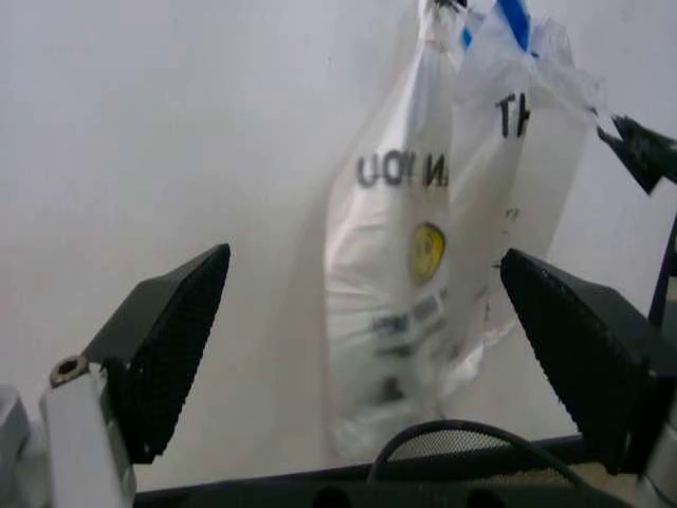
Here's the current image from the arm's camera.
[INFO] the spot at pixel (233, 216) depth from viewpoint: 46.9 cm
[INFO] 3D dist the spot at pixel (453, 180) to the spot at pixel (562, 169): 19.8 cm
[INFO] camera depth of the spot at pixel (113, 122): 41.8 cm
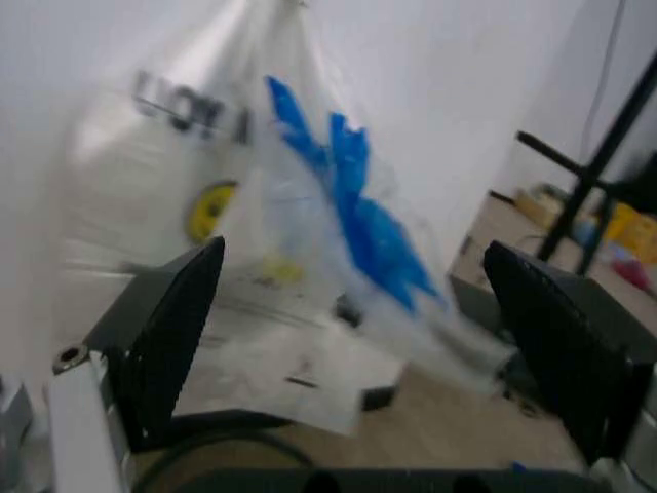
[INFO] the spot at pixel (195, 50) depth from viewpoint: 32.0 cm
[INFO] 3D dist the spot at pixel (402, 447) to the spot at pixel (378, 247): 66.3 cm
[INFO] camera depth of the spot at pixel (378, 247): 24.7 cm
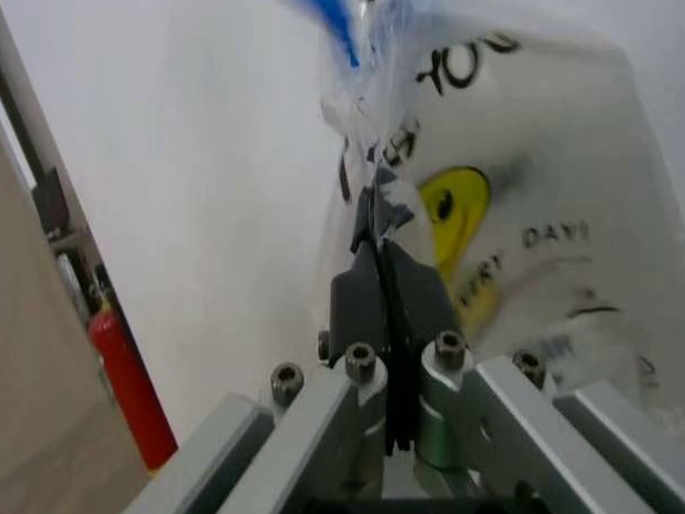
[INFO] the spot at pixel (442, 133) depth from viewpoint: 34.7 cm
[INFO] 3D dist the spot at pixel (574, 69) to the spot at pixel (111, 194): 77.6 cm
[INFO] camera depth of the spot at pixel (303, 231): 50.2 cm
